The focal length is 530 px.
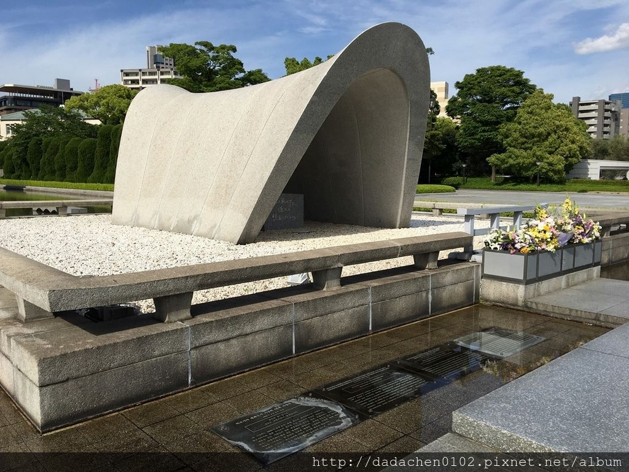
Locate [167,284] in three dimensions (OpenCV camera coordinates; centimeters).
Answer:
(-127, 42, 456)

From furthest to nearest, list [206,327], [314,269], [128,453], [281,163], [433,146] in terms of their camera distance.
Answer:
[433,146] > [281,163] > [314,269] > [206,327] > [128,453]

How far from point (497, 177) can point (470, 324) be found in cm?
5442

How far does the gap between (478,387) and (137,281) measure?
10.3ft

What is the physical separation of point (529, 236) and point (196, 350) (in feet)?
18.2

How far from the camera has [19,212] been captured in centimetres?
2638

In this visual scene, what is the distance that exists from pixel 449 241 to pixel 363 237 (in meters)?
6.86

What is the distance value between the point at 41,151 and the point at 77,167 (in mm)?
12659

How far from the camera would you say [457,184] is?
57.4 m

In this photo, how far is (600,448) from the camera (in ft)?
10.1

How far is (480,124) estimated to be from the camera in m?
57.0

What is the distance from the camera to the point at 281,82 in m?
13.2

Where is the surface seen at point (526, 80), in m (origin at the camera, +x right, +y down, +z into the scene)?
(22.79, -16.71, 56.78)

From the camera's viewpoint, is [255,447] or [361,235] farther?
[361,235]

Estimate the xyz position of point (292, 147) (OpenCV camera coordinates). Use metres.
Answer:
(-0.48, -1.95, 11.57)

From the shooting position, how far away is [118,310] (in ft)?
16.5

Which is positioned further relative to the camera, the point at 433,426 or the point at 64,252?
the point at 64,252

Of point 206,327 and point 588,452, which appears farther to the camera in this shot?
point 206,327

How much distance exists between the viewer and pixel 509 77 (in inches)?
2221

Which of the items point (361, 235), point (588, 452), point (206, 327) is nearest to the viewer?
point (588, 452)

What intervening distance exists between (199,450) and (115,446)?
606 mm

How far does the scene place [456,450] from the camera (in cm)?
328

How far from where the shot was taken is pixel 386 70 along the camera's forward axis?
13.7 meters
